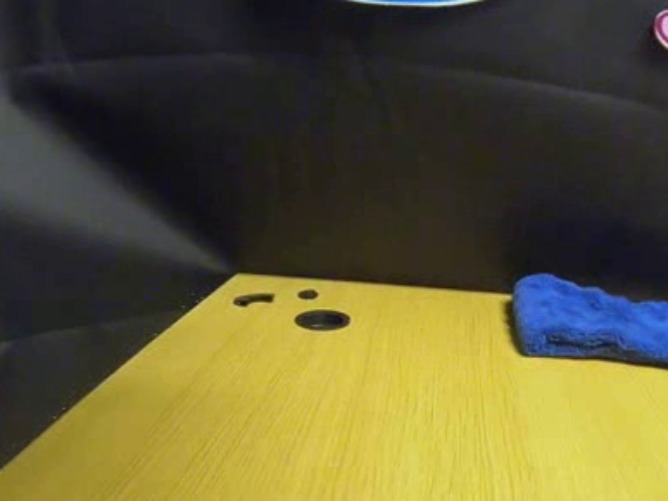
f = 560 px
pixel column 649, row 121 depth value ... 0.491 meters
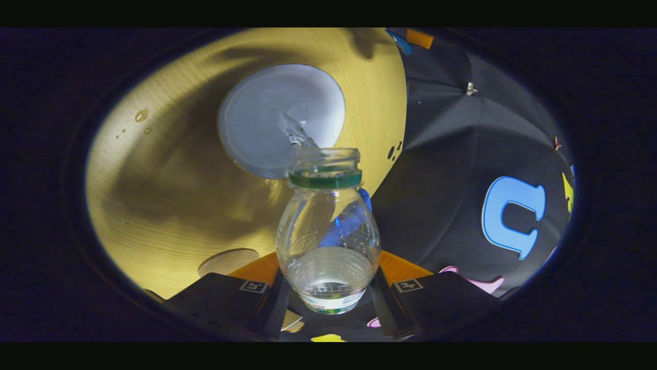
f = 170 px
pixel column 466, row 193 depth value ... 0.387 meters
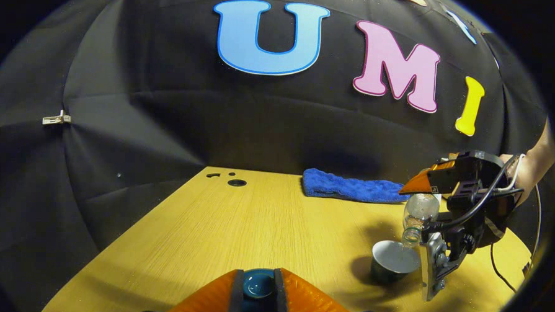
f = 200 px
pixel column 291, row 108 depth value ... 0.571 meters
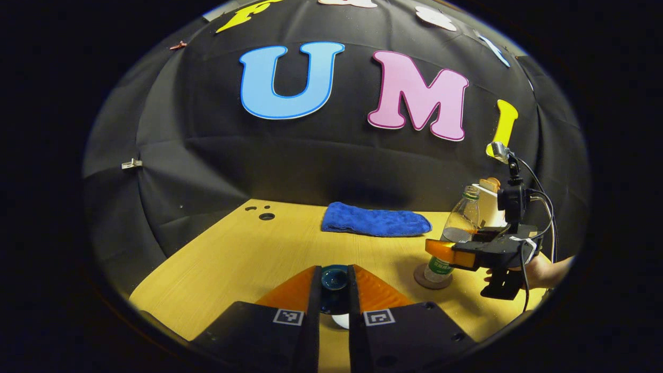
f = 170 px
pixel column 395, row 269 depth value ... 0.308 meters
